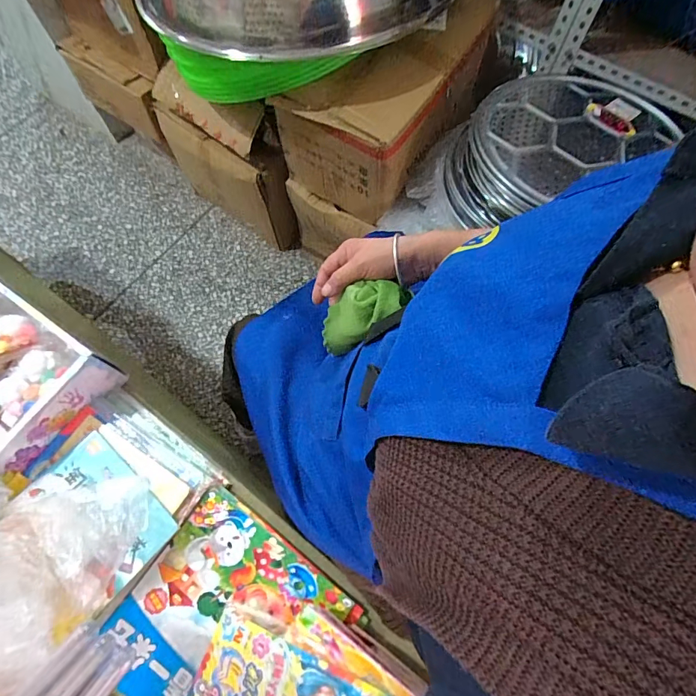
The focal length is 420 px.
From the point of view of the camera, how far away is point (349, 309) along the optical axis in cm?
45.6

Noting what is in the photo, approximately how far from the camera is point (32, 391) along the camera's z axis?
1.696 feet

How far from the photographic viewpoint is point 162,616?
0.466 meters

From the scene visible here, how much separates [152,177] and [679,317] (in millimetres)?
1526

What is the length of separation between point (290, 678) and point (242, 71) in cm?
86.5

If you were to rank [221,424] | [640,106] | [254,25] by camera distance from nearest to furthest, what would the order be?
[254,25] < [640,106] < [221,424]

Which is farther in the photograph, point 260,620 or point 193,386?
point 193,386

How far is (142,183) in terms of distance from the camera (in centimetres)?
136.5

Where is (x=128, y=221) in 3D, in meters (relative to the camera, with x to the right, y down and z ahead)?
(-0.688, -0.395, 1.315)

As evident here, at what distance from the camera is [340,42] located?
0.682 meters

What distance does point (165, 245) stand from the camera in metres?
1.290

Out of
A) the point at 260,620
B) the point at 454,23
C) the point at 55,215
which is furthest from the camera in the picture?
the point at 55,215

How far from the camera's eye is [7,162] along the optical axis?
1404mm

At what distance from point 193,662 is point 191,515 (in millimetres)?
149

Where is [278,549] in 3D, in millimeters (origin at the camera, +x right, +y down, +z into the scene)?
(-82, 236, 492)

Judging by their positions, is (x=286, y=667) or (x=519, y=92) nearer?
(x=286, y=667)

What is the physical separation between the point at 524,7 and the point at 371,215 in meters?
0.509

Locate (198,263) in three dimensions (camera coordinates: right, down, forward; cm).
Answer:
(-45.1, -25.6, 126.7)

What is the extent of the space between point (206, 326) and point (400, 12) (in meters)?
0.857

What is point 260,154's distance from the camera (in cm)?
96.9

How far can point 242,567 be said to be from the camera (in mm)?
486

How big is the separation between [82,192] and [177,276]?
1.529 ft

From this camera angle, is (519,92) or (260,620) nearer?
(260,620)
